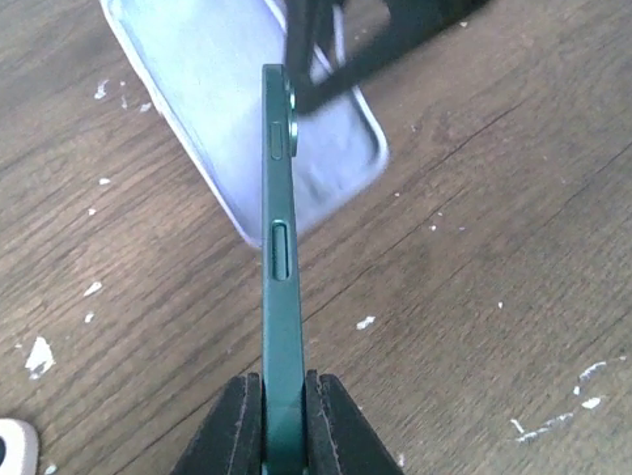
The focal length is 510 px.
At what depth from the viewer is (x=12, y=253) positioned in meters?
0.294

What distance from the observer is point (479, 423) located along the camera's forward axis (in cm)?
21.6

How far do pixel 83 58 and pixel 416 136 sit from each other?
0.267 m

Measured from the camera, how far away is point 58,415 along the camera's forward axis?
23.9 centimetres

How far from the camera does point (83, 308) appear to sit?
268mm

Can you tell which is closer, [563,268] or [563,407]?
[563,407]

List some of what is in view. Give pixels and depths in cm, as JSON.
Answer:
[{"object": "phone case", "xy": [194, 46], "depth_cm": 21.8}]

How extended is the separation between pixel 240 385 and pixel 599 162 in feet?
0.821

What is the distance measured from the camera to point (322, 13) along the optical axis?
0.190 m

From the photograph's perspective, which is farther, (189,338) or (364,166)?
(189,338)

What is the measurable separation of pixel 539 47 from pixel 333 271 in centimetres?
19.4

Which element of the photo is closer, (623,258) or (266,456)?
(266,456)

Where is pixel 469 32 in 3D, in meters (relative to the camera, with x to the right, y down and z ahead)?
(0.099, -0.133, 0.333)

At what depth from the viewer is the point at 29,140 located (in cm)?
34.3

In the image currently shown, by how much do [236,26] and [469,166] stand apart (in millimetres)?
146

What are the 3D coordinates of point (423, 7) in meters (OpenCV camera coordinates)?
(0.031, -0.068, 0.150)

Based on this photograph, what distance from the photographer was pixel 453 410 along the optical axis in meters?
0.220

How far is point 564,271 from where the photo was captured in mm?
244
